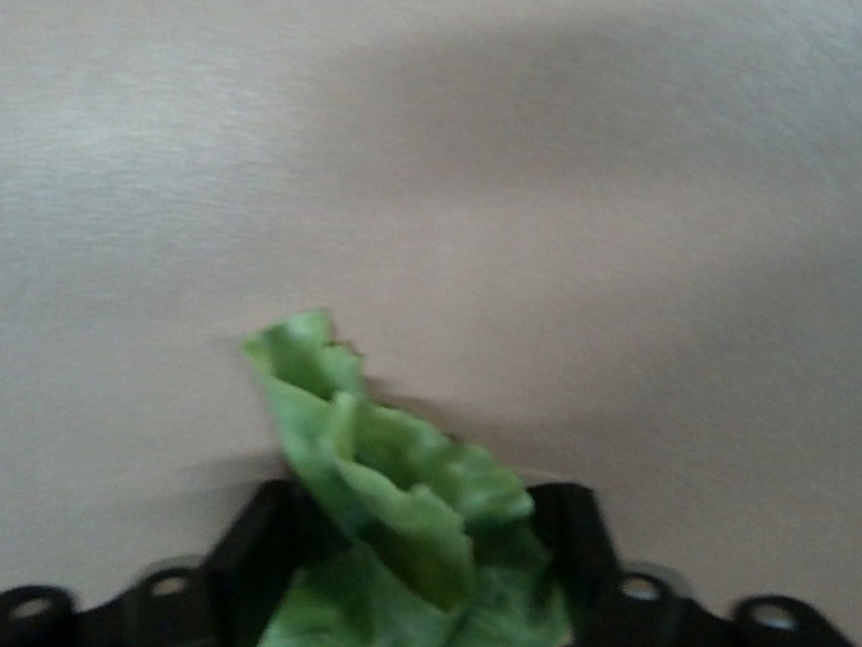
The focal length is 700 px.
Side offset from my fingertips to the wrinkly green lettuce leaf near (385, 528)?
0.2 in to the left

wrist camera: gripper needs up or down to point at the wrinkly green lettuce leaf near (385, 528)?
Up

